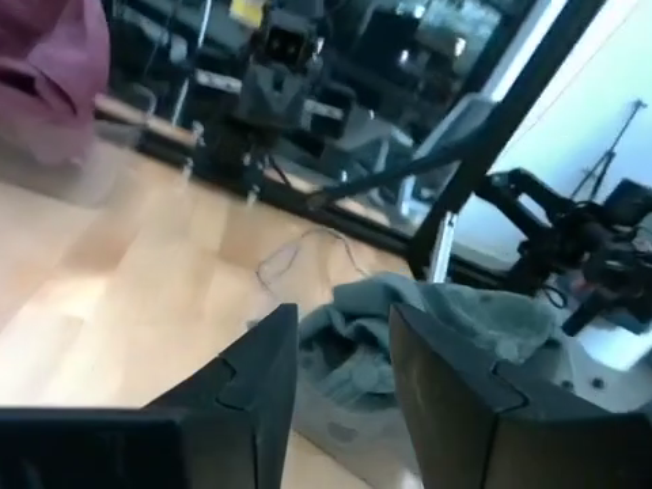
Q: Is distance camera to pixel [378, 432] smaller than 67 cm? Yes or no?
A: yes
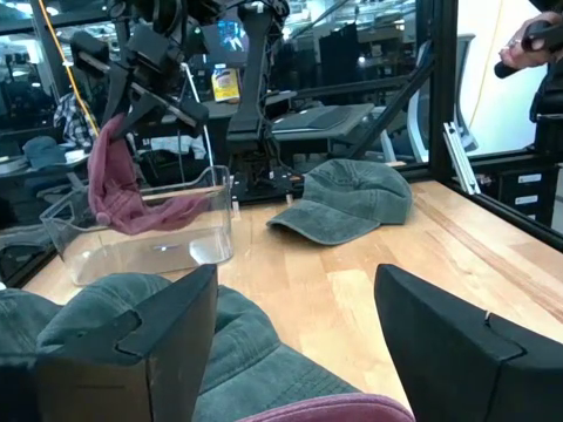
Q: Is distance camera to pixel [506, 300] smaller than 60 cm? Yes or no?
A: yes
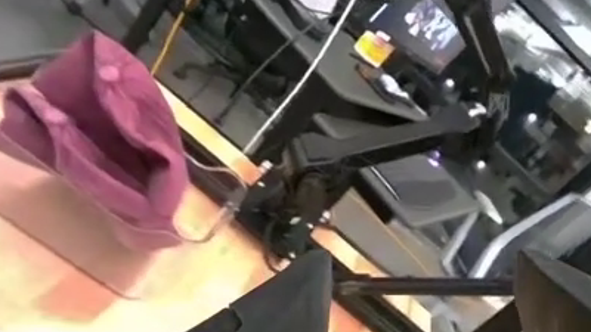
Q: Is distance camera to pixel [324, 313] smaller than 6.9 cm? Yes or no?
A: no
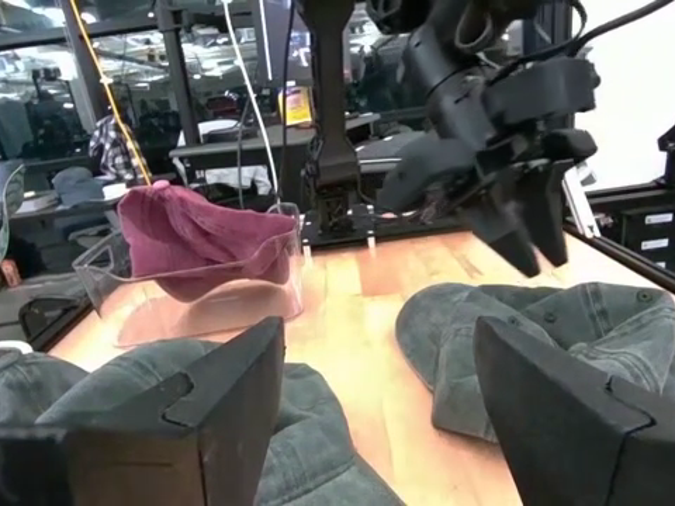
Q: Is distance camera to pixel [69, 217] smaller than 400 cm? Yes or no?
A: yes
